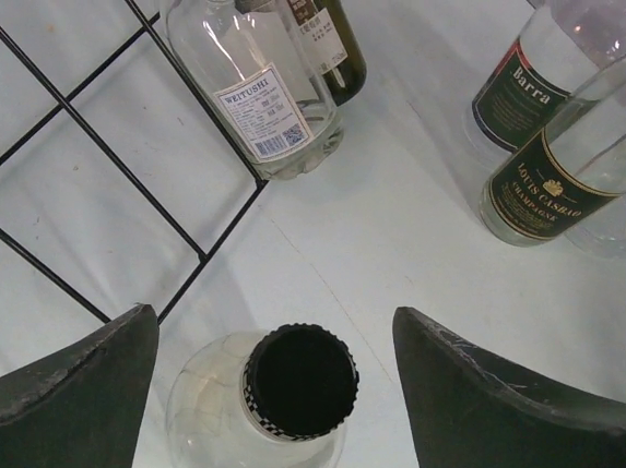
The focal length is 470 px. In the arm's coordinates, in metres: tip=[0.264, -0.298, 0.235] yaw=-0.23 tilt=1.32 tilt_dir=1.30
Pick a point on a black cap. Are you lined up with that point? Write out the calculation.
Black cap: pixel (299, 373)
Where the gripper would land if it went straight down: (231, 409)
Error right in the picture ≈ 0.003 m
Error up in the picture ≈ -0.023 m (as if seen from straight overhead; perspective puts the point's pixel above the landing spot)
Picture right, in the arm's axes = (cos(yaw), sin(yaw)) = (cos(-0.23), sin(-0.23)) = (0.974, -0.228)
Picture up, in the arm's axes = (-sin(yaw), cos(yaw)) = (0.228, 0.974)
Move = error right × picture right + error up × picture up = 0.003 × (0.974, -0.228) + (-0.023) × (0.228, 0.974) = (-0.002, -0.023) m
New position = tip + move = (0.264, -0.298) + (-0.002, -0.023) = (0.262, -0.321) m
Distance to move = √((-0.002)² + (-0.023)²) = 0.023 m
Lined up (within 0.02 m)? 0.023 ≥ 0.02, so no
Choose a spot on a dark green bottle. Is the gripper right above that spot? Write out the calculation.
Dark green bottle: pixel (328, 37)
Where the gripper would land if it went straight down: (231, 409)
Error right in the picture ≈ 0.065 m
Error up in the picture ≈ 0.289 m
Picture right, in the arm's axes = (cos(yaw), sin(yaw)) = (cos(-0.23), sin(-0.23)) = (0.974, -0.228)
Picture up, in the arm's axes = (-sin(yaw), cos(yaw)) = (0.228, 0.974)
Move = error right × picture right + error up × picture up = 0.065 × (0.974, -0.228) + 0.289 × (0.228, 0.974) = (0.129, 0.267) m
New position = tip + move = (0.264, -0.298) + (0.129, 0.267) = (0.393, -0.031) m
Distance to move = √(0.129² + 0.267²) = 0.297 m
Lined up (within 0.02 m)? 0.297 ≥ 0.02, so no
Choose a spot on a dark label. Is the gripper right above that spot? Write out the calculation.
Dark label: pixel (540, 201)
Where the gripper would land if it went straight down: (231, 409)
Error right in the picture ≈ 0.239 m
Error up in the picture ≈ 0.156 m
Picture right, in the arm's axes = (cos(yaw), sin(yaw)) = (cos(-0.23), sin(-0.23)) = (0.974, -0.228)
Picture up, in the arm's axes = (-sin(yaw), cos(yaw)) = (0.228, 0.974)
Move = error right × picture right + error up × picture up = 0.239 × (0.974, -0.228) + 0.156 × (0.228, 0.974) = (0.268, 0.097) m
New position = tip + move = (0.264, -0.298) + (0.268, 0.097) = (0.532, -0.201) m
Distance to move = √(0.268² + 0.097²) = 0.285 m
Lined up (within 0.02 m)? 0.285 ≥ 0.02, so no
